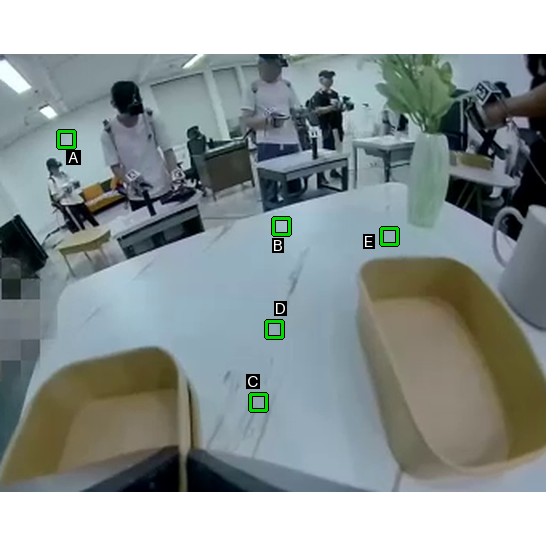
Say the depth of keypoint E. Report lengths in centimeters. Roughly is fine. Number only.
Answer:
35
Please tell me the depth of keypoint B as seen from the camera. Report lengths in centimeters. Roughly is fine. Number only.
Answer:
39
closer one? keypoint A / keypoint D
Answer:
keypoint D
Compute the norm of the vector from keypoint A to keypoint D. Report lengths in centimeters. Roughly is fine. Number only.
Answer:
561
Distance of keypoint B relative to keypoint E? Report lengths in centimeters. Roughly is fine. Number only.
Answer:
15
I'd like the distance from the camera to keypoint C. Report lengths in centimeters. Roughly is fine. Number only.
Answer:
16
